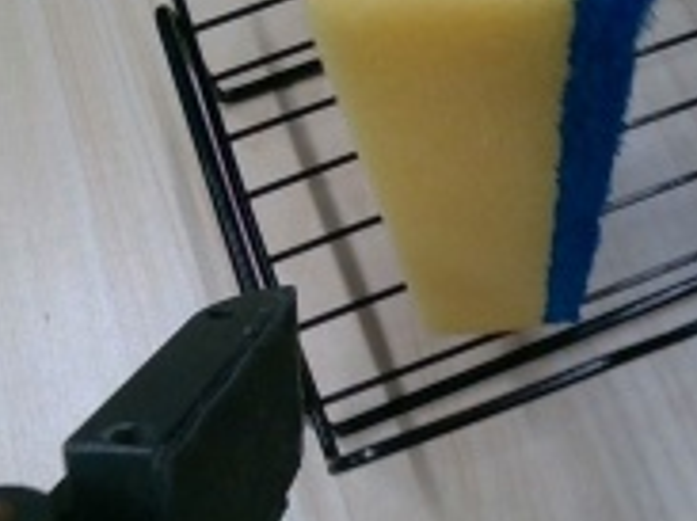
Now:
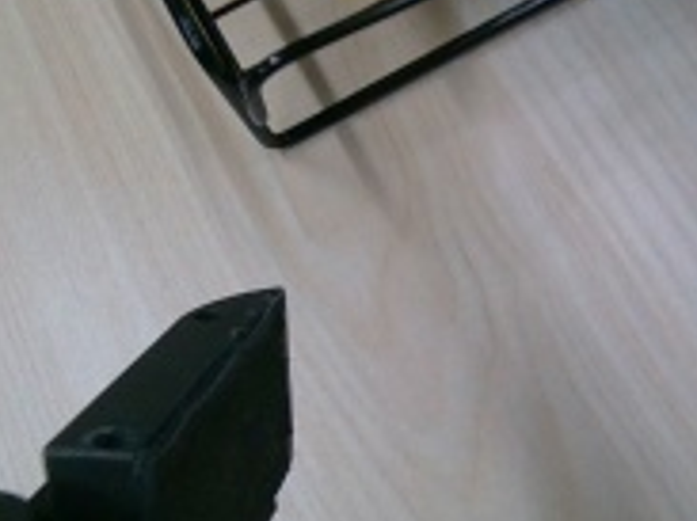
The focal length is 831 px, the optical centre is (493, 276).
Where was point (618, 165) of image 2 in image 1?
[678, 508]
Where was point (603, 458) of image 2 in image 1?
out of view
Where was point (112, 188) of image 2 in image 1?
hidden
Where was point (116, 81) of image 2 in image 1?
[181, 327]
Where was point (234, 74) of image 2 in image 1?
[311, 400]
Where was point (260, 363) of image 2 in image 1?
on the gripper
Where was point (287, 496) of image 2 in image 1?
out of view
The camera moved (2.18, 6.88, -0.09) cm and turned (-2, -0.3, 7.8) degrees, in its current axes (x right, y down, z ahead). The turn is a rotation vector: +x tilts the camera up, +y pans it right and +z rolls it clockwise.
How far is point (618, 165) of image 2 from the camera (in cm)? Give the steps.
Same point in image 1: (678, 508)
Lens distortion: small
With the camera's turn undone = (678, 508) rotated by (2, 0.3, -7.8) degrees = (709, 450)
Parallax in y = 450 - 165 = 285 px
Pixels from centre = 450 - 276 = 174 px
Depth = (focal length * move down - pixels from centre * move ahead) / parallax = (831 * 6.88 - 174 * (-0.09)) / 285 = (5717.28 - (-15.66)) / 285 = 5732.94 / 285 = 20.1 cm
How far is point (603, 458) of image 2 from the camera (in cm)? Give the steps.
Same point in image 1: out of view, so can't triangulate
Depth by eye: about 17.8 cm
